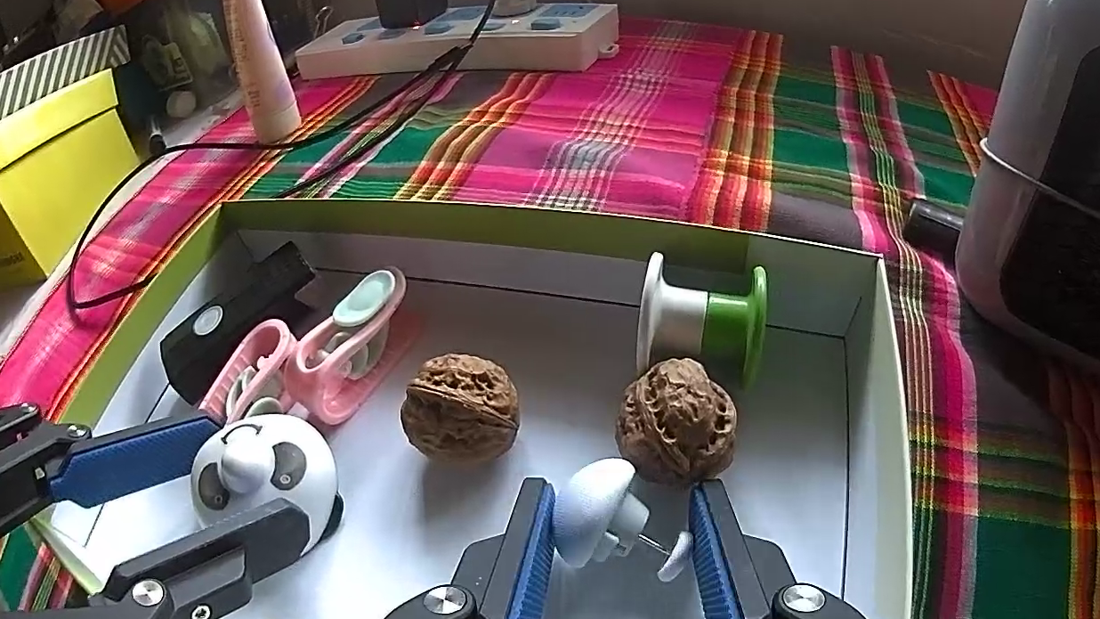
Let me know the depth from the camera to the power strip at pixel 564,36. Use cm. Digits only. 28.4
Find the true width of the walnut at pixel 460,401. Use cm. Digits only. 2.9
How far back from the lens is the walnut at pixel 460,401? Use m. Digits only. 0.125
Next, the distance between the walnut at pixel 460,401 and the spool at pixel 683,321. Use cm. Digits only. 5.7
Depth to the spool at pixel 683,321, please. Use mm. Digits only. 134
